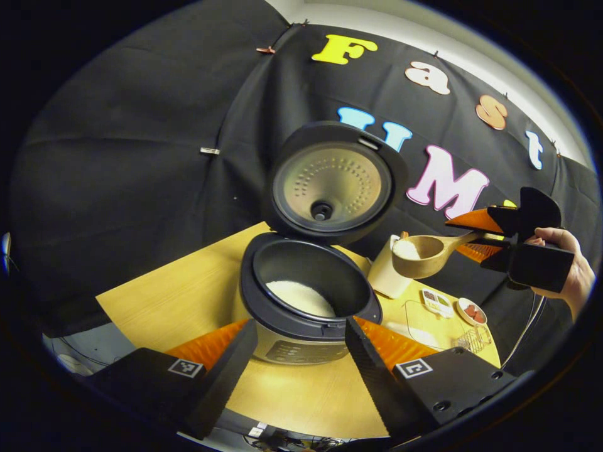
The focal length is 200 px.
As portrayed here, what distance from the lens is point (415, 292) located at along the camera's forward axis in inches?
25.25

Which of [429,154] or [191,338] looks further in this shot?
[429,154]

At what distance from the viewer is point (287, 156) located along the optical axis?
0.890ft

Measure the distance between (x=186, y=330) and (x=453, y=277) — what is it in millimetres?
1081

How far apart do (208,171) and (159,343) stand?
2.816ft

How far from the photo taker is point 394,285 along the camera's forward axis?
542 mm

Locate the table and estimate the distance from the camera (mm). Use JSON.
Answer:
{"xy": [183, 295], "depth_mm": 322}

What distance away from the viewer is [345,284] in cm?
36.4

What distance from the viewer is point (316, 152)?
0.274 metres

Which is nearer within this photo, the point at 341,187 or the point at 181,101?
the point at 341,187

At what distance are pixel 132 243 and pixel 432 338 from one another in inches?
43.16

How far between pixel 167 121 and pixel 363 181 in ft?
2.301

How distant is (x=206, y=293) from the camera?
356 millimetres

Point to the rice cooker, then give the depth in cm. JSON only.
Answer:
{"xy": [308, 301], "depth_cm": 36.7}

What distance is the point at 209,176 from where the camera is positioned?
2.832 feet

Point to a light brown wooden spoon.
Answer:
(424, 254)

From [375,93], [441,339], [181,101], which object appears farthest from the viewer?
[375,93]

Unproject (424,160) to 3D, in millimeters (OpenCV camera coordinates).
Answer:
(515, -316, 689)

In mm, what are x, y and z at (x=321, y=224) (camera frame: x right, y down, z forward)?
(39, -3, 385)

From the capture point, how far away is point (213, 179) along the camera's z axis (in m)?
0.867
